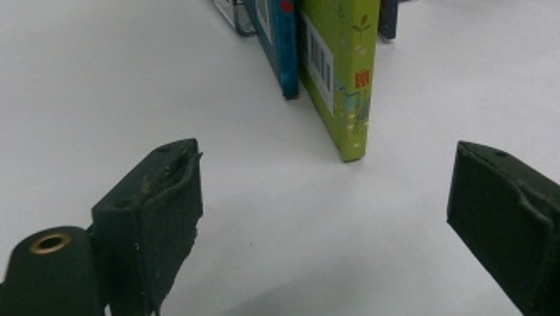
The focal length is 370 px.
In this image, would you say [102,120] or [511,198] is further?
[102,120]

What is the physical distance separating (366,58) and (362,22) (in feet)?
0.055

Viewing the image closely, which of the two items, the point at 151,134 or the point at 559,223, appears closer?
the point at 559,223

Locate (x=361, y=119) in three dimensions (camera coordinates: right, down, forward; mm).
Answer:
(41, -20, 182)

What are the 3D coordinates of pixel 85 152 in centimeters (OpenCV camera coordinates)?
(-10.7, -0.3, 20.5)

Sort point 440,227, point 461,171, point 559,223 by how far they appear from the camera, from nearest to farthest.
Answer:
1. point 559,223
2. point 461,171
3. point 440,227

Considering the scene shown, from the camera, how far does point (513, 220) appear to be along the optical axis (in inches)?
3.08

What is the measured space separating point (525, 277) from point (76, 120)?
9.14 inches

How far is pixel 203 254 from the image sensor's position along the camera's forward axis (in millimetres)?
155

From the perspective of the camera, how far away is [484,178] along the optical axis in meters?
0.087

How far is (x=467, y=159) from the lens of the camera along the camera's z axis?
0.094 metres

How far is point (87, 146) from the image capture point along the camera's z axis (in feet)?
0.683

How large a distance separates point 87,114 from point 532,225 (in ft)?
0.765

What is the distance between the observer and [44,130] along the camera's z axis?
0.711 ft

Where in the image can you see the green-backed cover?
[345, 48]

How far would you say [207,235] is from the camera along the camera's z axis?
0.528ft

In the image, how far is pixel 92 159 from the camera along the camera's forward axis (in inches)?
7.93

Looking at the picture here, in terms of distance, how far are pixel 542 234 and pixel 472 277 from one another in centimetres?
10.2
